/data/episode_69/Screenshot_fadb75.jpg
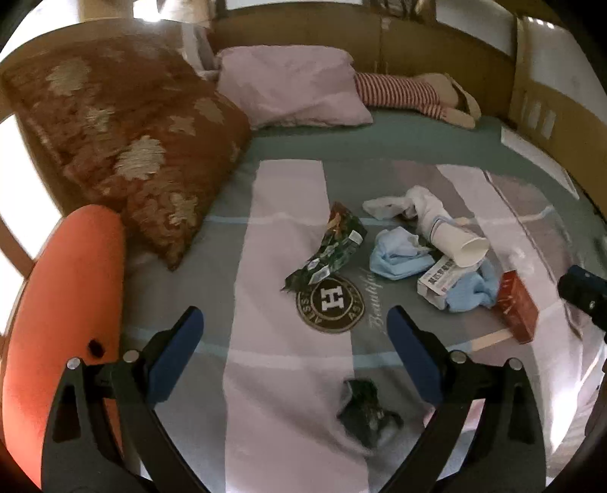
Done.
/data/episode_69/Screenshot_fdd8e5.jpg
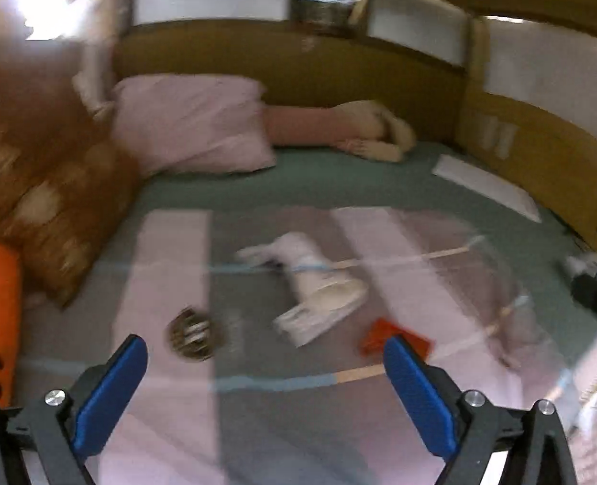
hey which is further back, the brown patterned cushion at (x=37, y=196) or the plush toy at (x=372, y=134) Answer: The plush toy
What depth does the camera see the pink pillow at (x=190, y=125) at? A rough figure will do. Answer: About 752 millimetres
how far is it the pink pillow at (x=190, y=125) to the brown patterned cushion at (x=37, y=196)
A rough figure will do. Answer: About 523 millimetres
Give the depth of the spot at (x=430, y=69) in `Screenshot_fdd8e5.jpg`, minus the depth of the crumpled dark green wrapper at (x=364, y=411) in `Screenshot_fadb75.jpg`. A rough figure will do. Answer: 1185 millimetres
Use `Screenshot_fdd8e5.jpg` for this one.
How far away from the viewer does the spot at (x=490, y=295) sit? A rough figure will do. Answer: About 482 millimetres
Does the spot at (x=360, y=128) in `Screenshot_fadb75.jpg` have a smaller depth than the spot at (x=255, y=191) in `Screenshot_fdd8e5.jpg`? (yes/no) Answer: Yes
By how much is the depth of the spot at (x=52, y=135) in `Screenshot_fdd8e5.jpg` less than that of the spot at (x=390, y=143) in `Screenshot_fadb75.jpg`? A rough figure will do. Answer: 179 millimetres
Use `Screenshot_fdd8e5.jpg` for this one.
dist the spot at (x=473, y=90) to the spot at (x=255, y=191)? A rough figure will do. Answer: About 1580 millimetres
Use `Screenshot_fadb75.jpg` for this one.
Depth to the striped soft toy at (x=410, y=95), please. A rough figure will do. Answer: About 703 millimetres
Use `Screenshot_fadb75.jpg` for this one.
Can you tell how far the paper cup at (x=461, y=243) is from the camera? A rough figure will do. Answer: About 218 millimetres
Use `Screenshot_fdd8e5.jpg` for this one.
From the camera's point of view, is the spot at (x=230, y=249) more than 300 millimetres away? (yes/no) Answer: Yes
